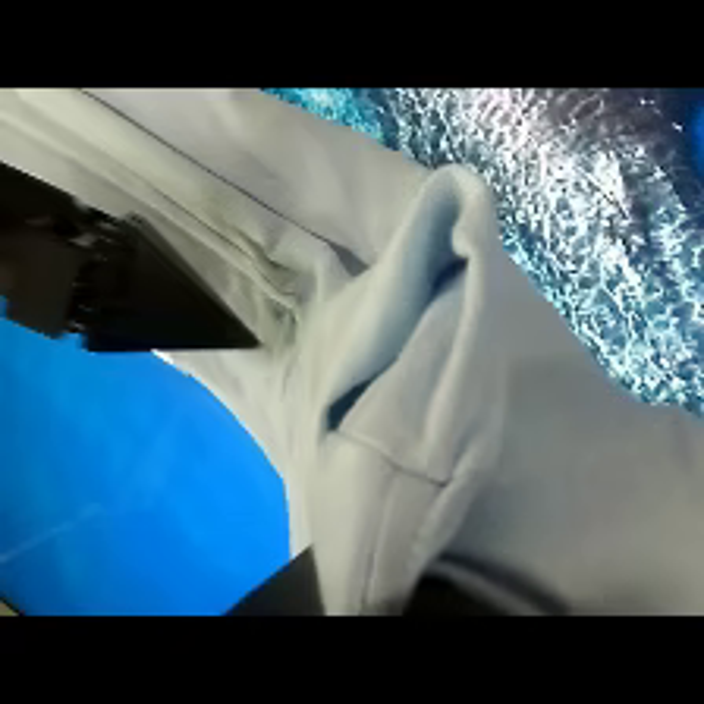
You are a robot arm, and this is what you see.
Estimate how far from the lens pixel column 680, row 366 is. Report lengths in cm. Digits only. 34.1
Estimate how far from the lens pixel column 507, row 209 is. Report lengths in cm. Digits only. 37.5
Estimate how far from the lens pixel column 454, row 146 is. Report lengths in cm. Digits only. 38.6
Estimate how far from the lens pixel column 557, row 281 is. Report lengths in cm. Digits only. 36.4
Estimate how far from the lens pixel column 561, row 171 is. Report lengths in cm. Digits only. 36.3
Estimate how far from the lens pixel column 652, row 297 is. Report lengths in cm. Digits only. 34.6
